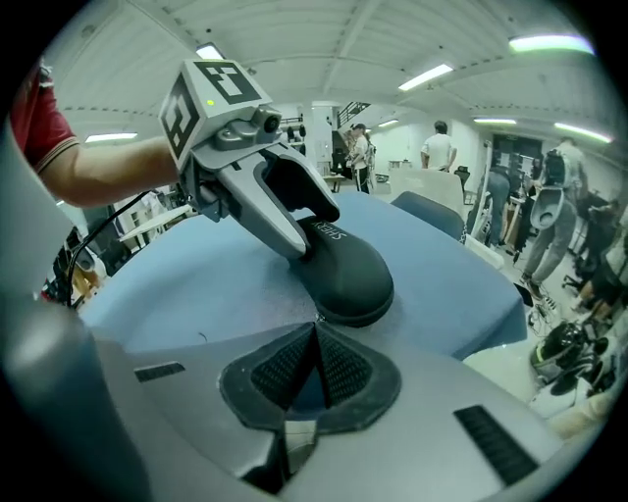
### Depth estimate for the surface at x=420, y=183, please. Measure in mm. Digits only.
626

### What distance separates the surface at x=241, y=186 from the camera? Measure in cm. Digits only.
10.8

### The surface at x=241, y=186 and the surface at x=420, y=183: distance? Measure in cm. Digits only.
83.3

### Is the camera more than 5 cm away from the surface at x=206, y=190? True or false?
True

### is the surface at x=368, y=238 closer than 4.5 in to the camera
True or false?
False

